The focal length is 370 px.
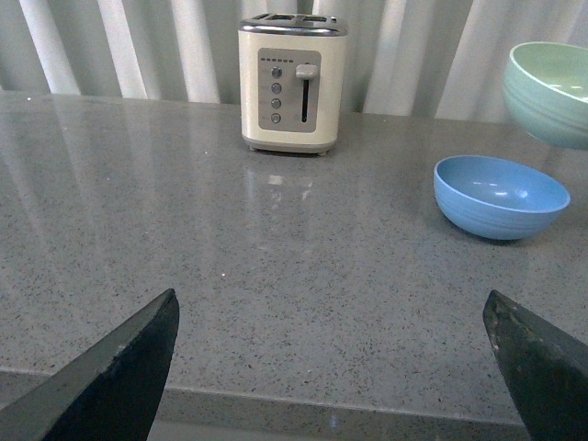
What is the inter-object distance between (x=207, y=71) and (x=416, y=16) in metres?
0.437

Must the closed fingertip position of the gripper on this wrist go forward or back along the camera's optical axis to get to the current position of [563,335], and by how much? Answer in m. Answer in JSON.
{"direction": "back", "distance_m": 0.021}

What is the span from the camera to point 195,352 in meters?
0.261

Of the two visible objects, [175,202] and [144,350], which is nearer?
[144,350]

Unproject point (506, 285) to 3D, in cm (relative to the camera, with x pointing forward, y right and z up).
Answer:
(33.2, 19.4, -5.4)

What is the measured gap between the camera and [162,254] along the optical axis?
356 mm

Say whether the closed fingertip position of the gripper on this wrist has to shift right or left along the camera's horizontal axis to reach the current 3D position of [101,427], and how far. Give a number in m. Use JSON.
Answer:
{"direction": "left", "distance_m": 0.044}

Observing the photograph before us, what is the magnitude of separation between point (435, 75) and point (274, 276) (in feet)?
2.094

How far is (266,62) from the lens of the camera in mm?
489

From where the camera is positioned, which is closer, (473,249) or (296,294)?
(296,294)

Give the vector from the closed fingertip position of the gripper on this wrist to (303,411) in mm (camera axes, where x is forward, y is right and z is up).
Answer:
(131, -3, -97)

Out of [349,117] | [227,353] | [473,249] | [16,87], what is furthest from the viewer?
[16,87]

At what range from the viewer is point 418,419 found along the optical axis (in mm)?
227

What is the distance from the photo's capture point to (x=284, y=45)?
47.6 cm

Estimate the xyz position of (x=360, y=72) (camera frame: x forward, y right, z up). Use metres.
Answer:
(0.772, 0.142, 0.325)

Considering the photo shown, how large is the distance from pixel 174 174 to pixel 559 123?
0.447 m

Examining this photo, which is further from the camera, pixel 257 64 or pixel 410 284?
pixel 257 64

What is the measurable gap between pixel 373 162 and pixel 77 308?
1.464ft

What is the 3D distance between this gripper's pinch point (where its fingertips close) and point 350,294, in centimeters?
22.1

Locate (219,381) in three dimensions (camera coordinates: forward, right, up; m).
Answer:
(0.242, -0.049, -0.103)

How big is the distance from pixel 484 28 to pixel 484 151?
243mm

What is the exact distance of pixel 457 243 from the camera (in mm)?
387

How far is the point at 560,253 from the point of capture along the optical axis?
37.8cm

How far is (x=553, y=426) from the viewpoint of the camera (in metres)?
0.078

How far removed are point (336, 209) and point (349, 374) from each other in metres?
0.229

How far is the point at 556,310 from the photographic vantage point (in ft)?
1.007

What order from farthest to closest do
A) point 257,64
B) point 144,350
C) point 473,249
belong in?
point 257,64 > point 473,249 > point 144,350
